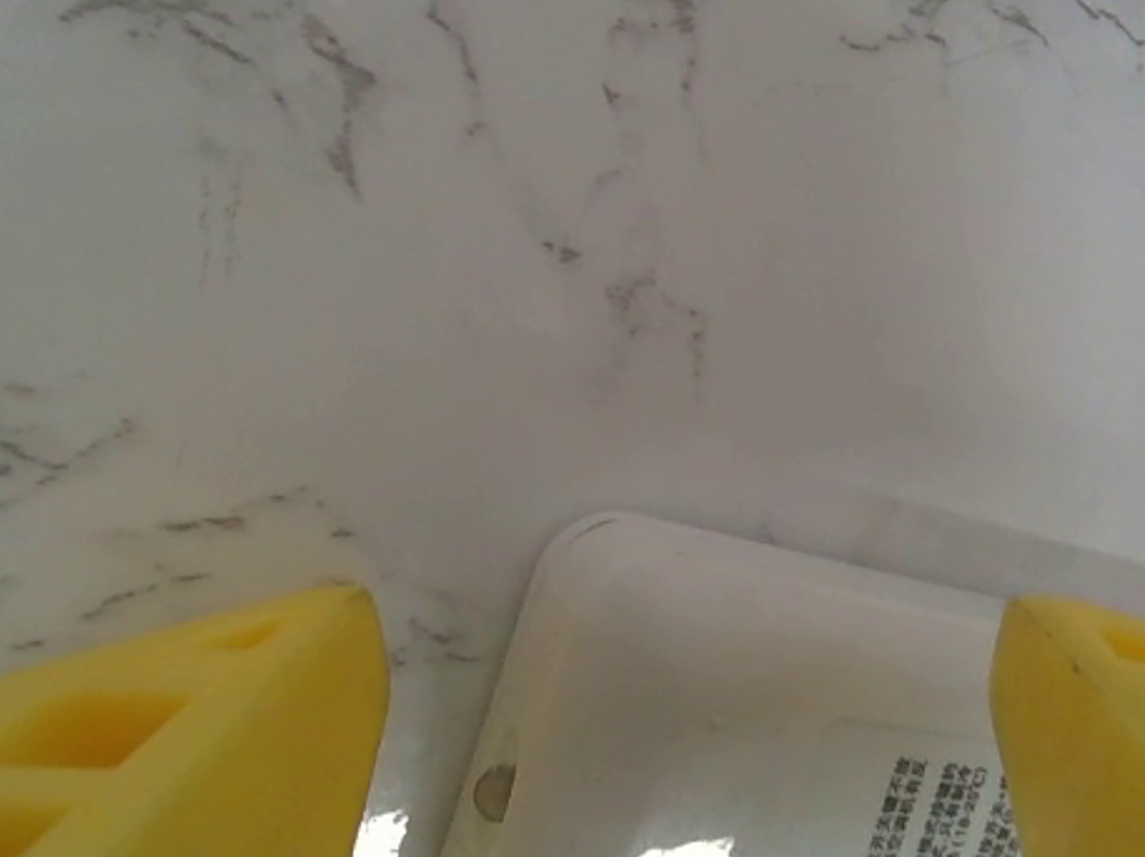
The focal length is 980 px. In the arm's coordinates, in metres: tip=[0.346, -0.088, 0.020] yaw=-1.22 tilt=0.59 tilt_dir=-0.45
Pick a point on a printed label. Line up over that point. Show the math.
Printed label: pixel (933, 853)
Spot straight below the gripper: (690, 642)
Offset right in the image ≈ 0.025 m
Offset up in the image ≈ -0.024 m
Image right, in the arm's axes = (cos(yaw), sin(yaw)) = (cos(-1.22), sin(-1.22)) = (0.344, -0.939)
Image up, in the arm's axes = (-sin(yaw), cos(yaw)) = (0.939, 0.344)
Move = offset right · image right + offset up · image up = 0.025 · (0.344, -0.939) + (-0.024) · (0.939, 0.344) = (-0.014, -0.032) m
Goal = tip + move = (0.346, -0.088) + (-0.014, -0.032) = (0.332, -0.120) m
Distance to move = √((-0.014)² + (-0.032)²) = 0.035 m
Already lined up (within 0.02 m)? 0.035 ≥ 0.02, so no
